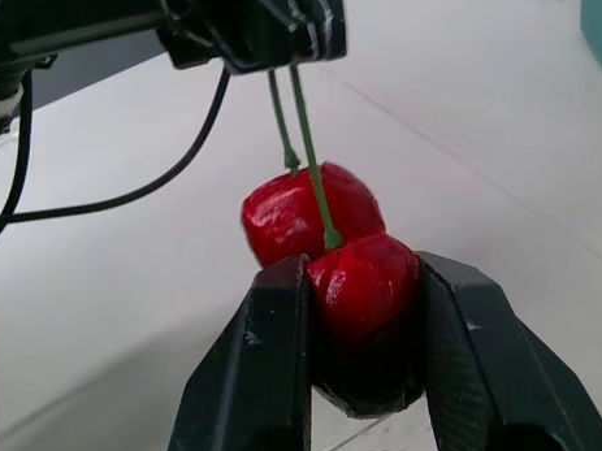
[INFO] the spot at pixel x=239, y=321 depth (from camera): 7.0 centimeters
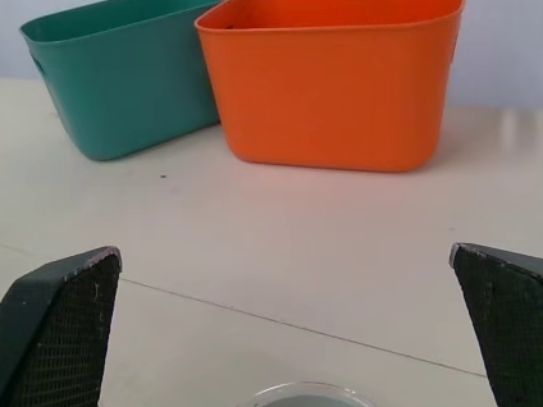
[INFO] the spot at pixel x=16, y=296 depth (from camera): 6.9 centimeters
